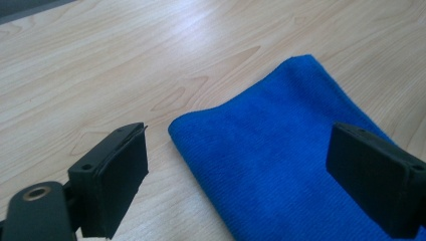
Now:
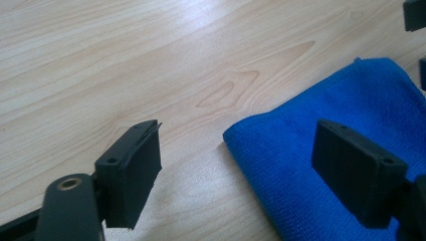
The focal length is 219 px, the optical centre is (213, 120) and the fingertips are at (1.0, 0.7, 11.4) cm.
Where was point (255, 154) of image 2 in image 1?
[190, 143]
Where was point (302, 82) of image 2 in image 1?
[246, 82]
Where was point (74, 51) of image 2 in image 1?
[47, 73]
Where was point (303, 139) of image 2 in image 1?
[242, 129]
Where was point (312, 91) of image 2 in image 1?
[253, 89]
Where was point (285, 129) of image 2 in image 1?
[225, 122]
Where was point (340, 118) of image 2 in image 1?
[276, 110]
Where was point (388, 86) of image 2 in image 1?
[310, 78]
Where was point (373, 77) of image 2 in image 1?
[298, 72]
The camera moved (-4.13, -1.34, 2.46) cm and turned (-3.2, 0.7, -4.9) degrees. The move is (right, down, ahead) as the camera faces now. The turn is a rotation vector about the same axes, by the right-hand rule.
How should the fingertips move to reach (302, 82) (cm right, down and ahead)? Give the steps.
In image 1: (246, 82)
Lens distortion: small
Without the rotation = (246, 82) rotated by (3.2, -0.7, 4.9) degrees = (247, 72)
Parallax in x = 247 - 302 = -55 px
Pixels from centre = 247 - 213 = 34 px
Depth = (focal length * move right - pixels from centre * move ahead) / parallax = (219 * (-4.13) - 34 * 2.46) / (-55) = (-904.47 - 83.64) / (-55) = -988.11 / (-55) = 18.0 cm
Right of the camera = (x - centre x) * depth / focal length = (302 - 213) * 18.0 / 219 = 7.3 cm
Down from the camera = (y - centre y) * depth / focal length = (82 - 120) * 18.0 / 219 = -3.1 cm
From the fingertips = (right, down, depth) - fingertips = (7.3, -3.1, 18.0) - (1.0, 0.7, 11.4) = (6.3, -3.8, 6.6) cm
Between the fingers? no
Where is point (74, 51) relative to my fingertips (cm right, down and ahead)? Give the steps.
In image 1: (47, 73)
Lens distortion: small
Without the rotation = (47, 73) rotated by (3.2, -0.7, 4.9) degrees = (45, 45)
Parallax in x = 45 - 74 = -29 px
Pixels from centre = 45 - 213 = -168 px
Depth = (focal length * move right - pixels from centre * move ahead) / parallax = (219 * (-4.13) - (-168) * 2.46) / (-29) = (-904.47 - (-413.28)) / (-29) = -491.19 / (-29) = 16.9 cm
Right of the camera = (x - centre x) * depth / focal length = (74 - 213) * 16.9 / 219 = -10.7 cm
Down from the camera = (y - centre y) * depth / focal length = (51 - 120) * 16.9 / 219 = -5.3 cm
From the fingertips = (right, down, depth) - fingertips = (-10.7, -5.3, 16.9) - (1.0, 0.7, 11.4) = (-11.7, -6.0, 5.5) cm
Between the fingers? no
